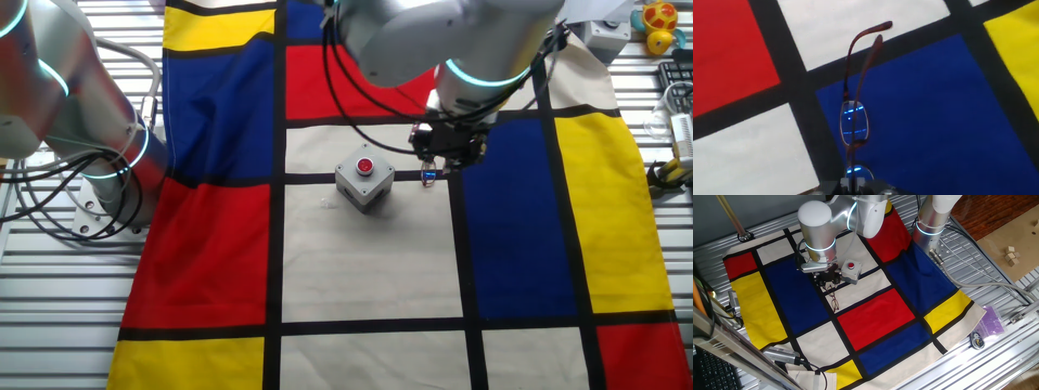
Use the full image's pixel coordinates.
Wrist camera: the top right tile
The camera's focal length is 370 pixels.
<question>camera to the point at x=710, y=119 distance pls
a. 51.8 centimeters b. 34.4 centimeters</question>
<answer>b.</answer>
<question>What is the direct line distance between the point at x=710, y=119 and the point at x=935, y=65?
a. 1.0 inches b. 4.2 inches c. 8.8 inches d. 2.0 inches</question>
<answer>c.</answer>
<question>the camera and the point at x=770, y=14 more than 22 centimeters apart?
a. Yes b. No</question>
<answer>a.</answer>
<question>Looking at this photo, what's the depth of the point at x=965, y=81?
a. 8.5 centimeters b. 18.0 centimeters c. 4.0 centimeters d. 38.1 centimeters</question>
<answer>d.</answer>
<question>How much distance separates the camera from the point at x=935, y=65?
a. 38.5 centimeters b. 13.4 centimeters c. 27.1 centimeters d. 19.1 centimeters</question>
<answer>a.</answer>
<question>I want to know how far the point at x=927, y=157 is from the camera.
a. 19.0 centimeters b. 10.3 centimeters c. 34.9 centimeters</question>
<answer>c.</answer>
